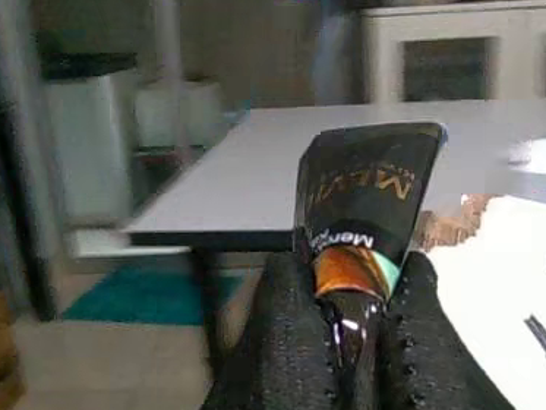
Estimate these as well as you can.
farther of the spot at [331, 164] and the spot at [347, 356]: the spot at [331, 164]
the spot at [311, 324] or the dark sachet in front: the spot at [311, 324]
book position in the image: can't see any book
